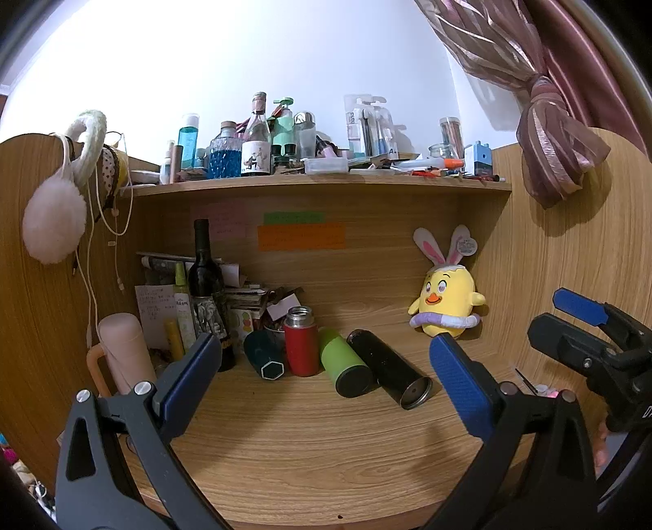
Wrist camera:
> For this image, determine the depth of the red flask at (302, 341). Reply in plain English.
427 mm, roughly.
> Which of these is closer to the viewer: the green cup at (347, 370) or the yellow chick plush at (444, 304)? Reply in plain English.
The green cup sits closer.
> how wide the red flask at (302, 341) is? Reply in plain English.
Maybe 60 mm.
